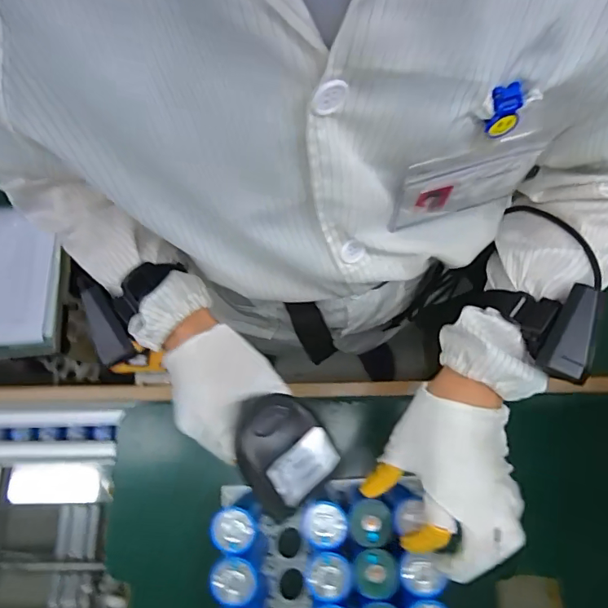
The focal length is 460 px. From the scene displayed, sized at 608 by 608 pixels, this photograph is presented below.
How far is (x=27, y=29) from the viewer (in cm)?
21.3

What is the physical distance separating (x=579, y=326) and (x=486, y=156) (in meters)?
0.138

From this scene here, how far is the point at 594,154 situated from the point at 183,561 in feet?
1.959

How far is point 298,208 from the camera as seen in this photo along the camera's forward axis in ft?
0.923

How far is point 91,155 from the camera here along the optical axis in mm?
266

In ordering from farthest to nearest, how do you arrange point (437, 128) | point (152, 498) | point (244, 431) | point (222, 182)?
point (152, 498) > point (244, 431) > point (222, 182) > point (437, 128)

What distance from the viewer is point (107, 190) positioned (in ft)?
0.962

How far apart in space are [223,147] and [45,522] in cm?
90.2

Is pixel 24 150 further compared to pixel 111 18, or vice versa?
pixel 24 150

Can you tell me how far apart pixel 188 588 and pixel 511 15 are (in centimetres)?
63.9

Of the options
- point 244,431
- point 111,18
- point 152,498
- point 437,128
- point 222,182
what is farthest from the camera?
point 152,498

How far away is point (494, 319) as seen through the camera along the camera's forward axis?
0.343 m

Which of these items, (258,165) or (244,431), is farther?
(244,431)

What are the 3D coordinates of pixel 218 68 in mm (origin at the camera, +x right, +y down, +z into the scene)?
(-39, -109, 207)

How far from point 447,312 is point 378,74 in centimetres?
93.1

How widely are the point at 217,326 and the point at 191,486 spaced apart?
317mm

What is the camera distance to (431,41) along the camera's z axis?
0.192 m

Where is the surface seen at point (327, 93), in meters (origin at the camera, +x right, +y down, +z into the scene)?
(0.011, -0.100, 0.213)

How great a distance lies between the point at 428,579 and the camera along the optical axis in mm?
400

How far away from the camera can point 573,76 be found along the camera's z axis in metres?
0.219

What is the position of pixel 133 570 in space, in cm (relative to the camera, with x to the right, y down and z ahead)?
(-19.6, 30.3, 54.2)

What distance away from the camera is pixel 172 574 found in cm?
56.3

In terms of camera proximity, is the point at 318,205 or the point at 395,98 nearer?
the point at 395,98
